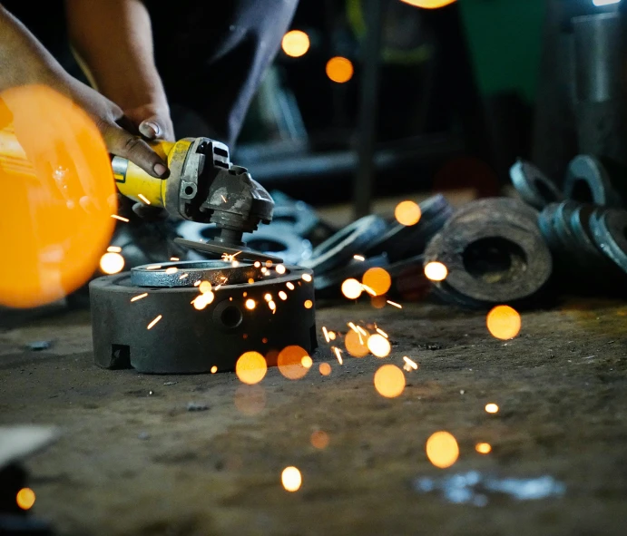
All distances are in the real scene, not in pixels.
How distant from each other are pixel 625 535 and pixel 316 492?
486 millimetres

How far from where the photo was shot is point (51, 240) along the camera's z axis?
331 cm

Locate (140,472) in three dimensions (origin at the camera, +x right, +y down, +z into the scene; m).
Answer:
(-0.32, 0.38, 1.39)

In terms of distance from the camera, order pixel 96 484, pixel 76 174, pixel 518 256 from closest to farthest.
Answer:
pixel 96 484
pixel 76 174
pixel 518 256

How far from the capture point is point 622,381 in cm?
184

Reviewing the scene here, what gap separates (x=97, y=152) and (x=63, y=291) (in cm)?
116

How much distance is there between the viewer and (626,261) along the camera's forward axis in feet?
8.80

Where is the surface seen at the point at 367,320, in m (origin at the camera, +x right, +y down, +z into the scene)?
(0.21, 0.21, 2.91)

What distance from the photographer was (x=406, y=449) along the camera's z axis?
4.76 ft

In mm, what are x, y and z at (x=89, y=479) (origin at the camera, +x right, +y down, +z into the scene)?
(-408, 385, 1356)

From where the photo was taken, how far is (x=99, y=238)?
10.7 ft

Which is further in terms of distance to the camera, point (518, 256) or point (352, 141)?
point (352, 141)

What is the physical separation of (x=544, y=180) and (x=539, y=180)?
35mm

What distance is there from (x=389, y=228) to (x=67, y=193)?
5.63 ft

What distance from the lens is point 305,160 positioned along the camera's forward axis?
725cm

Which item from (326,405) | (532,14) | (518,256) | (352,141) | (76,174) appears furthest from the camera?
(352,141)

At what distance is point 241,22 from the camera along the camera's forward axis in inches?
141

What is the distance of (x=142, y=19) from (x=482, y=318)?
6.03 feet

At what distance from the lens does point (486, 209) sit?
313 cm

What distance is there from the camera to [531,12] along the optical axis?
6359mm

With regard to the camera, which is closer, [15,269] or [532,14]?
[15,269]

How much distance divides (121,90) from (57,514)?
2.00m

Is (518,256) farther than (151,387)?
Yes
